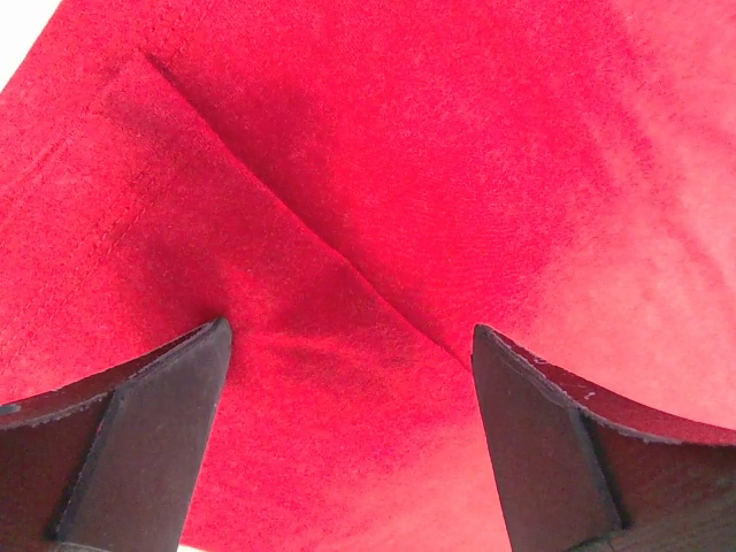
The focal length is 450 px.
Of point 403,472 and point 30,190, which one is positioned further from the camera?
point 403,472

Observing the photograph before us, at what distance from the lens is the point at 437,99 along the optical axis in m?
0.131

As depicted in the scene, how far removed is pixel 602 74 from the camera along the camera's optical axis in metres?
0.138

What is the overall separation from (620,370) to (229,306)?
0.172 meters

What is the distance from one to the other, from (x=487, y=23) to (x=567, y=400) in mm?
102

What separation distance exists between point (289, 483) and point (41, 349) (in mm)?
101

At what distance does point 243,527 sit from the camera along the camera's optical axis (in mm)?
177

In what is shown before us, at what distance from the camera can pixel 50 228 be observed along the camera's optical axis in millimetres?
121

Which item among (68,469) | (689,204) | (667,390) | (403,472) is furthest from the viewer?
(667,390)

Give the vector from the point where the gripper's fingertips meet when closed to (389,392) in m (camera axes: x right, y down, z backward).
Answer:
(0.015, 0.026, -0.024)

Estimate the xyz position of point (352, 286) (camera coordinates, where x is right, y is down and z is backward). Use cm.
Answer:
(-0.4, 0.3, -14.7)

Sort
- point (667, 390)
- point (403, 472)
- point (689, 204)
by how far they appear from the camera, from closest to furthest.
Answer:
point (689, 204), point (403, 472), point (667, 390)

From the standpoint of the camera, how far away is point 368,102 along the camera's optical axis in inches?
5.00

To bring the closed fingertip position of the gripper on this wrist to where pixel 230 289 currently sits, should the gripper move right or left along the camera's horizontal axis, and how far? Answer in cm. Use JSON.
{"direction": "left", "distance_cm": 3.6}

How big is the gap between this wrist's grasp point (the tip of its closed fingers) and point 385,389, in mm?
36

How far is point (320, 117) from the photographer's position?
125 millimetres

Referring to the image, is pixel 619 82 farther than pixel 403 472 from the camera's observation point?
No

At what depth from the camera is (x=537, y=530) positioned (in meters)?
0.091

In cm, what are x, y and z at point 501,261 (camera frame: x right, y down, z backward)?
(4.6, -0.6, -15.4)

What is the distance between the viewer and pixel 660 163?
15.7cm

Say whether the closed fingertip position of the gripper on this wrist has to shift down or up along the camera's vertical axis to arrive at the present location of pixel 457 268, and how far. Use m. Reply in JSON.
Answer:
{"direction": "up", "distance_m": 0.021}

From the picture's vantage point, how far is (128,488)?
8.8 cm

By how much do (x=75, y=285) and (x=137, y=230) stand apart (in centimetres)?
2.5

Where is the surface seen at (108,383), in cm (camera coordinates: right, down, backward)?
(-5.2, 2.1, -9.0)

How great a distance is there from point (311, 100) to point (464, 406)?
5.08 inches

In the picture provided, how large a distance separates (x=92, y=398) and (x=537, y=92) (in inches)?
5.54
